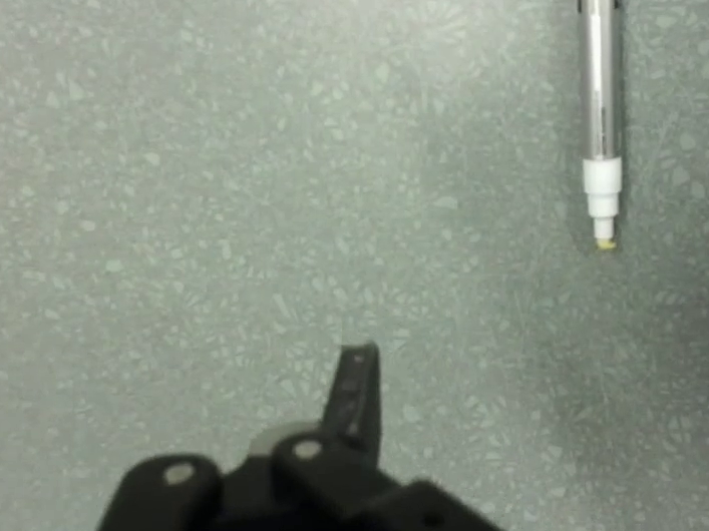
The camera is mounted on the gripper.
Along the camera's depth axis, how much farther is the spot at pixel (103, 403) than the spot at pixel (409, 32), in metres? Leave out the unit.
0.094

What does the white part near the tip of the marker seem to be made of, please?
It seems to be made of plastic.

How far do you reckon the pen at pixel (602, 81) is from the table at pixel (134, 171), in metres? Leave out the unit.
0.156

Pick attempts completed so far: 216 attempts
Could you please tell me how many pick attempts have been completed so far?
216 attempts

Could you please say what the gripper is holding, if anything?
Nothing that can be seen.

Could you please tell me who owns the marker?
Sorry, the photo can't show that.

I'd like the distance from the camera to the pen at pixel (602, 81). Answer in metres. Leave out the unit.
0.202

